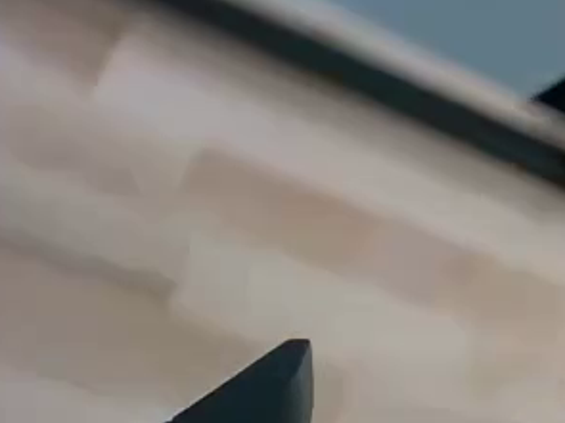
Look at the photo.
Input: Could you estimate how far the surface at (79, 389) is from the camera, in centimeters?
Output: 29.9 cm
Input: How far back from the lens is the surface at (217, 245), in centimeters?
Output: 32.0 cm
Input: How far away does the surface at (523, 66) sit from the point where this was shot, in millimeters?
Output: 1355 mm
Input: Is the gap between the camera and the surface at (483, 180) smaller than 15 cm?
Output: no
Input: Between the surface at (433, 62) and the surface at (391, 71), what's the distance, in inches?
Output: 1.2 in
